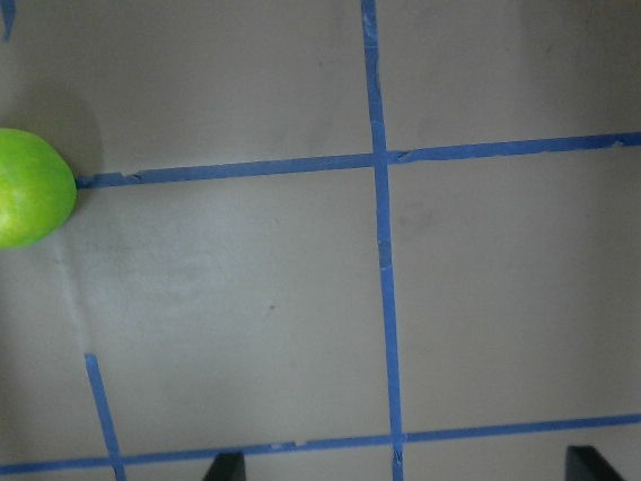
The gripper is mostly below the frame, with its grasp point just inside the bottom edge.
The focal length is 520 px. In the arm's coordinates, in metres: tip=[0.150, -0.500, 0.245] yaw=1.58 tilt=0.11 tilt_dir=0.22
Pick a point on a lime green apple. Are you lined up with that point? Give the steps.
Lime green apple: at (38, 192)
Where the gripper would land: (371, 272)
Error right in the image ~ -0.215 m
Error up in the image ~ 0.071 m
Image right, in the arm's axes = (cos(yaw), sin(yaw)) = (cos(1.58), sin(1.58)) = (-0.009, 1.000)
Image up, in the arm's axes = (-sin(yaw), cos(yaw)) = (-1.000, -0.009)
Move = error right * image right + error up * image up = -0.215 * (-0.009, 1.000) + 0.071 * (-1.000, -0.009) = (-0.069, -0.216) m
Goal = tip + move = (0.150, -0.500) + (-0.069, -0.216) = (0.081, -0.716) m
Distance to move = sqrt((-0.069)**2 + (-0.216)**2) = 0.227 m
Lined up (within 0.02 m)? 0.227 >= 0.02, so no
